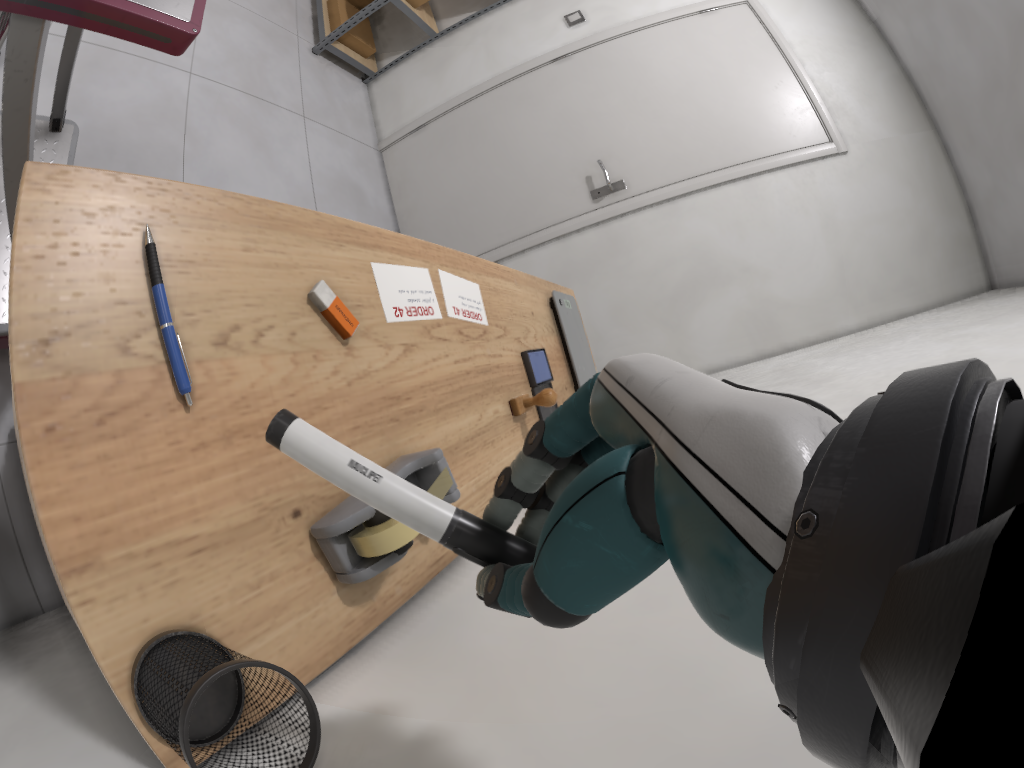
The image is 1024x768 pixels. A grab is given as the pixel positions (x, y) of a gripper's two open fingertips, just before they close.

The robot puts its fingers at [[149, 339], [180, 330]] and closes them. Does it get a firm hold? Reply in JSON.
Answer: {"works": true}

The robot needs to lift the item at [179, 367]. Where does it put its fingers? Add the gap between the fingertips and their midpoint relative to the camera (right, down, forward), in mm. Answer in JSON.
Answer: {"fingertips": [[142, 319], [178, 311]], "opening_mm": 31, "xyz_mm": [-248, -48, 232]}

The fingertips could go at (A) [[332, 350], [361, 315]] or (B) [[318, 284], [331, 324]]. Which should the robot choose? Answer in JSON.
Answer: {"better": "A", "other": "too_narrow"}

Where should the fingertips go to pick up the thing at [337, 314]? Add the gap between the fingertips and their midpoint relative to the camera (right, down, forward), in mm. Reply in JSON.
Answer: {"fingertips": [[300, 284], [357, 338]], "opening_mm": 86, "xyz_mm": [-179, -71, 396]}

